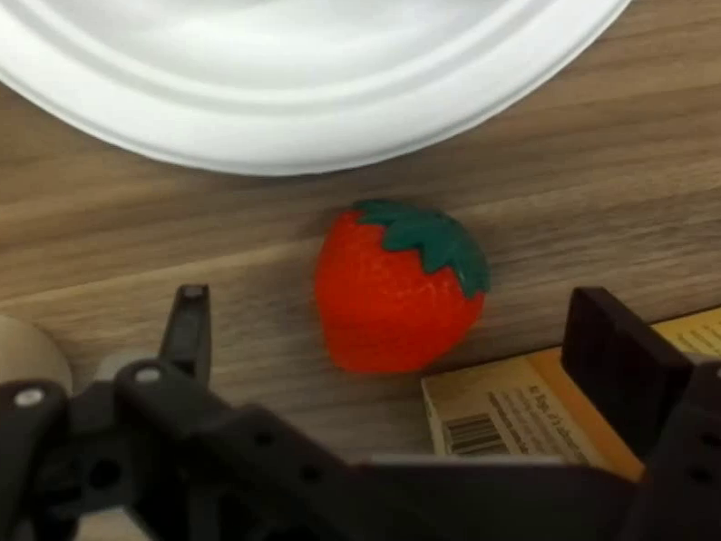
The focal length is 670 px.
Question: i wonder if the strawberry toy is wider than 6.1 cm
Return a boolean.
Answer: False

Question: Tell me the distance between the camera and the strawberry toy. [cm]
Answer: Roughly 16.3 cm.

